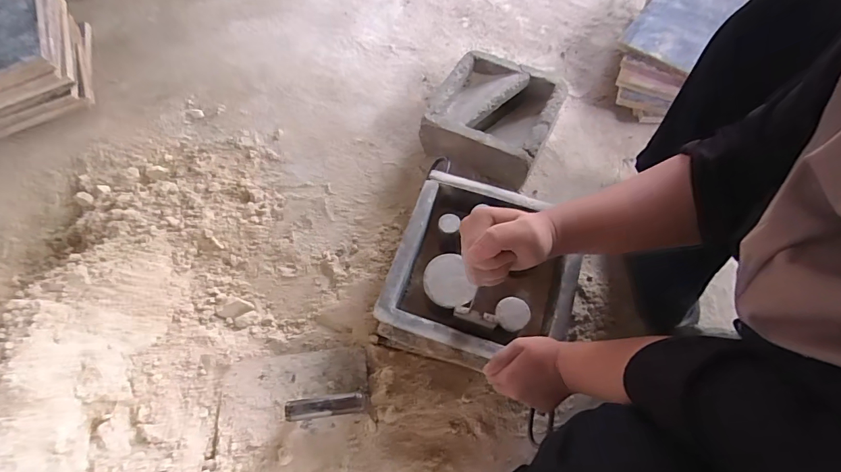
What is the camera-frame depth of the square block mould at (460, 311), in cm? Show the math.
Opposite edges: (518, 192), (451, 362)
Real size across the line of sight ≈ 26.1 cm
Apparent size = √((518 - 451)² + (362 - 192)²) = 183 px
Focal length ≈ 410 px
Distance = focal length · real size / apparent size = 410 · 26.1 / 183 = 58.5 cm
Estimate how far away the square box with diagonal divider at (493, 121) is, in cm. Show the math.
Opposite edges: (433, 93), (547, 139)
Real size across the line of sight ≈ 22.1 cm
Apparent size = √((547 - 433)² + (139 - 93)²) = 123 px
Distance = focal length · real size / apparent size = 410 · 22.1 / 123 = 73.7 cm
